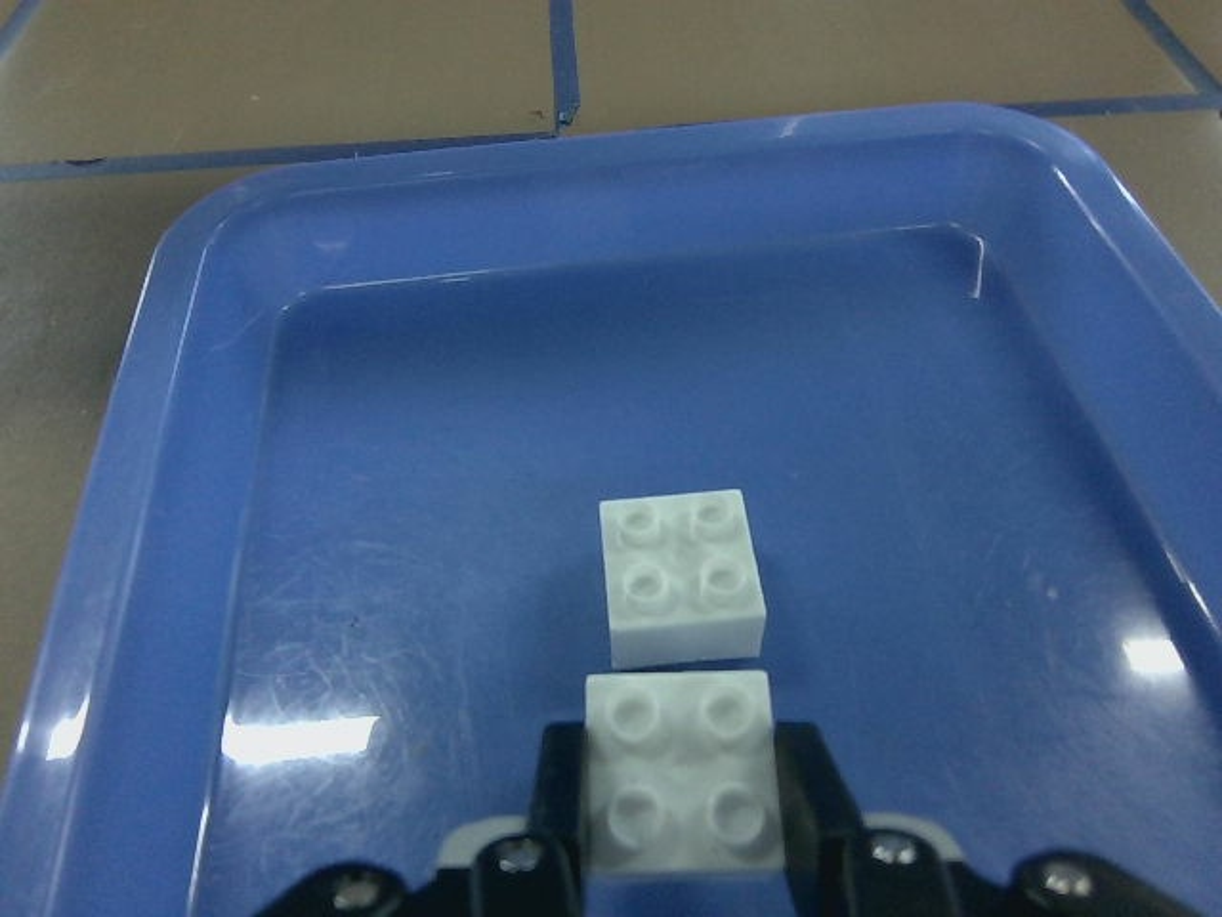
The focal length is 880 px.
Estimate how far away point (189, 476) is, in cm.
21.0
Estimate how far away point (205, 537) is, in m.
0.21
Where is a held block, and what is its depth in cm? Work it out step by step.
Position in the image: (680, 774)
Endpoints: (680, 674), (684, 874)
Size in the image = √((684 - 680)² + (874 - 674)²) = 200 px
Real size ≈ 3.2 cm
Distance = focal length · real size / size in the image = 880 · 3.2 / 200 = 14.1 cm
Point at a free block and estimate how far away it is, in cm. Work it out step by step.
Position in the image: (680, 574)
Endpoints: (605, 584), (757, 572)
Size in the image = √((757 - 605)² + (584 - 572)²) = 152 px
Real size ≈ 3.2 cm
Distance = focal length · real size / size in the image = 880 · 3.2 / 152 = 18.5 cm
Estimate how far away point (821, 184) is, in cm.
26.8
